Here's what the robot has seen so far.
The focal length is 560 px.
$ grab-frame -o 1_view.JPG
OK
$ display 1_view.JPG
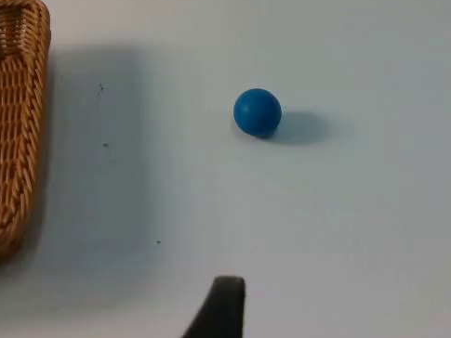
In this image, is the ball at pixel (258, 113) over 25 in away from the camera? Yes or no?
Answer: No
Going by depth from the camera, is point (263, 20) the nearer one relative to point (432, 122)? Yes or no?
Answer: No
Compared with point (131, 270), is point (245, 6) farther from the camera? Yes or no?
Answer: Yes
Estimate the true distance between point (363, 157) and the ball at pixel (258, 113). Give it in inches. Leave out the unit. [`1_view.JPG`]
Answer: 4.0
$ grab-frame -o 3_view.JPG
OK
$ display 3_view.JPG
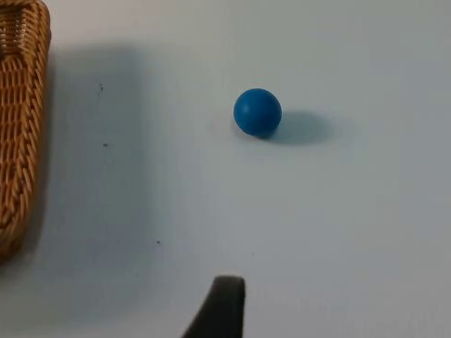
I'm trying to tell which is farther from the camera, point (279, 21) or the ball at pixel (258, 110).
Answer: point (279, 21)
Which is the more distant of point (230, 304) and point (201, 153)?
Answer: point (201, 153)
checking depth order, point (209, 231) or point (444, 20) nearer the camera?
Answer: point (209, 231)
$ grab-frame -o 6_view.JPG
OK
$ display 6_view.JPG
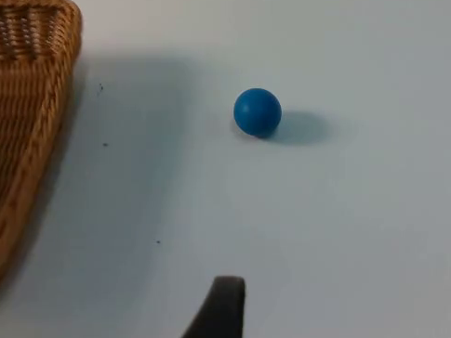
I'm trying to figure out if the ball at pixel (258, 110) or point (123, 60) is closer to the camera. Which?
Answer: ball at pixel (258, 110)
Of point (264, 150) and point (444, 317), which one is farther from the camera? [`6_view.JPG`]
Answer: point (264, 150)
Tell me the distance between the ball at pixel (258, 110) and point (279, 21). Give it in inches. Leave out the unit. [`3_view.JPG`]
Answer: 7.2
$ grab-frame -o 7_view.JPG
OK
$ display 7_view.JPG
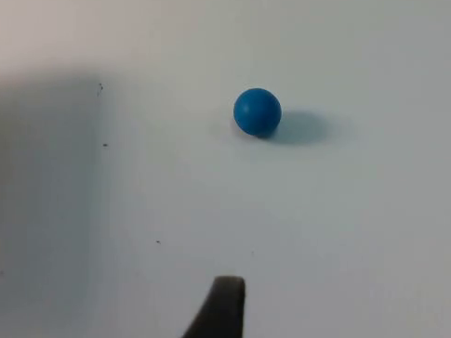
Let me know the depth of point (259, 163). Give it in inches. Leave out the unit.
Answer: 19.9
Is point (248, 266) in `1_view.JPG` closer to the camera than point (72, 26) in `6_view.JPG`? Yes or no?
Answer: Yes
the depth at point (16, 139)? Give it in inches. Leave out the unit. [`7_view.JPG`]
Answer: 21.2
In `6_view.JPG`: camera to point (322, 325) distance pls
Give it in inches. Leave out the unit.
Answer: 15.9
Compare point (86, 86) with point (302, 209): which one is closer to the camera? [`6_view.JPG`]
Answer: point (302, 209)
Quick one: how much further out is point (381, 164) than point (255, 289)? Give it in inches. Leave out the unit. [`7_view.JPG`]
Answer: 2.8
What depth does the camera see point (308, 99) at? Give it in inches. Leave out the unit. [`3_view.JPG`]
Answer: 21.8
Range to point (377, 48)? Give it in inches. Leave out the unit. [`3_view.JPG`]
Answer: 23.5
